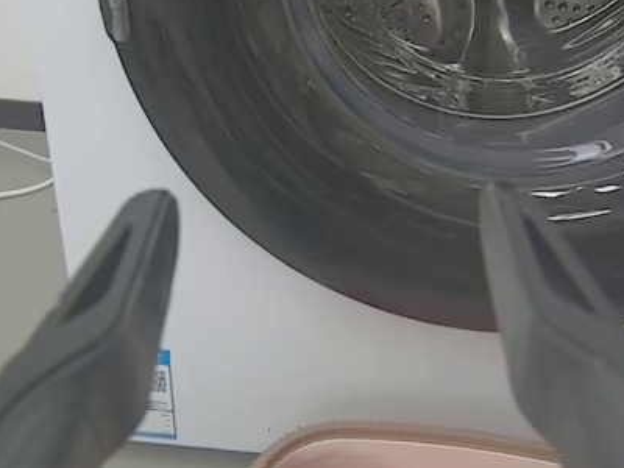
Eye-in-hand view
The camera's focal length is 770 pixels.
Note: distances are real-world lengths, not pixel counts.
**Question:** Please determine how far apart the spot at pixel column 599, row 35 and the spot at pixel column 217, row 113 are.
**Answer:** About 25.7 cm

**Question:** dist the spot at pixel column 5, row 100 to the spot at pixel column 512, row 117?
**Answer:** About 90.0 cm

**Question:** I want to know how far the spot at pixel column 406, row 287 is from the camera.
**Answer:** About 51.4 cm

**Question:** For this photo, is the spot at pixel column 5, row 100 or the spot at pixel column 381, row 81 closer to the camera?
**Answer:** The spot at pixel column 381, row 81

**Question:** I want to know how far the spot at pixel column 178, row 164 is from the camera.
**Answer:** About 48.7 cm

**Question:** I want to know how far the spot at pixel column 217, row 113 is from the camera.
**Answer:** About 46.1 cm

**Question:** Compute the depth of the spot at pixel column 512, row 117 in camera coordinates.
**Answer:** About 52.7 cm

